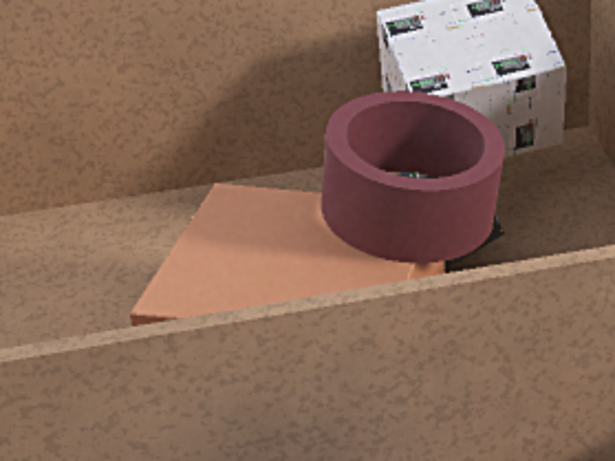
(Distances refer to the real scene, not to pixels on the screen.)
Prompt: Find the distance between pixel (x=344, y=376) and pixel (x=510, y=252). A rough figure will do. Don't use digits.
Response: three hundred fourteen millimetres

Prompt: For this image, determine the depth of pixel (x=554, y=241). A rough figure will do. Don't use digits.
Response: one thousand thirteen millimetres

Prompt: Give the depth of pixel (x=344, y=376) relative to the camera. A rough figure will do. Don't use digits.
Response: seven hundred twenty millimetres

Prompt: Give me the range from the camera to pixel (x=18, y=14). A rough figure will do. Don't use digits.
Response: one thousand twenty-four millimetres

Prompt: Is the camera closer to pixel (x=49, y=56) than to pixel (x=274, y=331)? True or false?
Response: false

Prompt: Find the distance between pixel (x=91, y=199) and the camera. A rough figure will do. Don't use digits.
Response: one thousand one hundred four millimetres

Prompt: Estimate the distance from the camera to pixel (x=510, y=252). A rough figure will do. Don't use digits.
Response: one thousand seven millimetres

